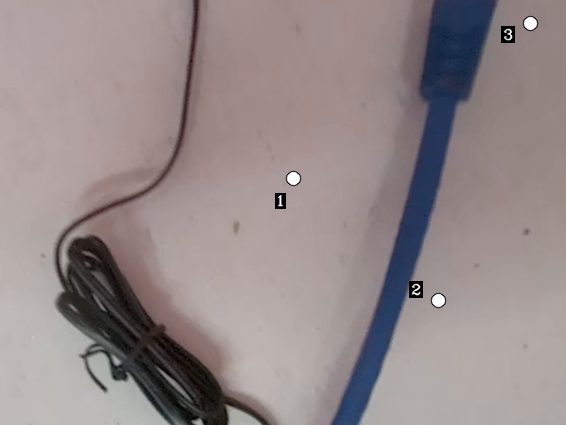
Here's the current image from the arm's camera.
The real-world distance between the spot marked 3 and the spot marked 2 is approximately seven centimetres.
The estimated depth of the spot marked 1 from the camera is eighteen centimetres.
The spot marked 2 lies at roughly seventeen centimetres from the camera.
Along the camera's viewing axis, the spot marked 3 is eighteen centimetres out.
